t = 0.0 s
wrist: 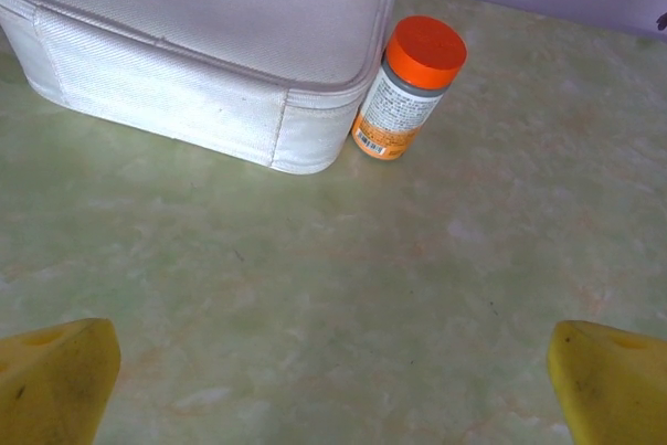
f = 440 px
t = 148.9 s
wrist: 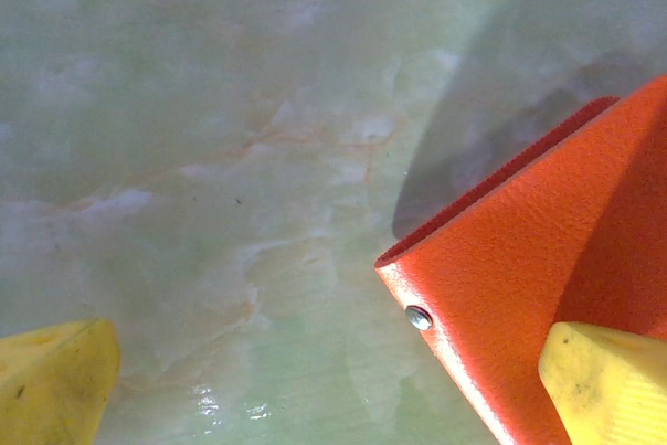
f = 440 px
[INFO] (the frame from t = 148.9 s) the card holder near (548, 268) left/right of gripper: right
